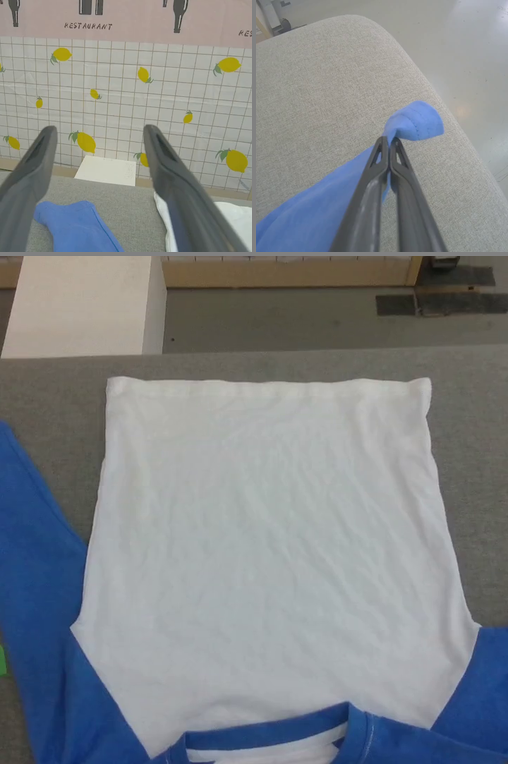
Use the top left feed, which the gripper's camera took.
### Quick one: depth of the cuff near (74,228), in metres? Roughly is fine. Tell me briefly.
The cuff near (74,228) has a depth from the camera of 0.30 m.

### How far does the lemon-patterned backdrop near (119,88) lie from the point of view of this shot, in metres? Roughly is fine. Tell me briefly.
The estimated depth of the lemon-patterned backdrop near (119,88) from the camera is 0.87 m.

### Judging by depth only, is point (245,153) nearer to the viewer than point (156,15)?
Nope.

